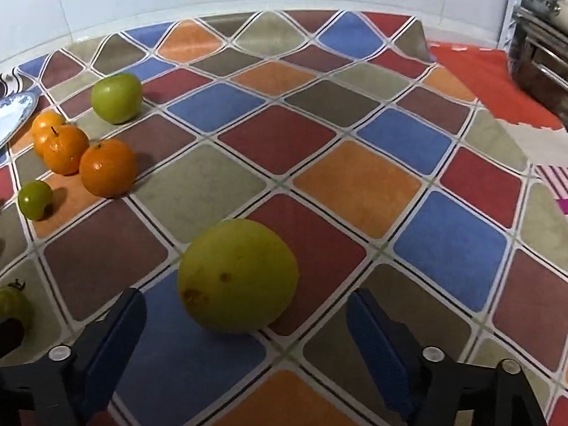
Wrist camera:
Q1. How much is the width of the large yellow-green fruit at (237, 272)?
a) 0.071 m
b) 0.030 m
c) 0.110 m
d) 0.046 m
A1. d

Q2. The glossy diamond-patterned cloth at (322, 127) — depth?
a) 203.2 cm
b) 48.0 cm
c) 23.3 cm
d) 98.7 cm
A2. c

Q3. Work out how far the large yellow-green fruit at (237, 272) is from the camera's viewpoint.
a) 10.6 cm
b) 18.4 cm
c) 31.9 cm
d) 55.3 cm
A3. a

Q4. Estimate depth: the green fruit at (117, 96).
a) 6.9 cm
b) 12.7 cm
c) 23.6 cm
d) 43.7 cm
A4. c

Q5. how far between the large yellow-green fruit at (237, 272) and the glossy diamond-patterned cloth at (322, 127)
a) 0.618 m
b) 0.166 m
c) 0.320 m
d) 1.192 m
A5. b

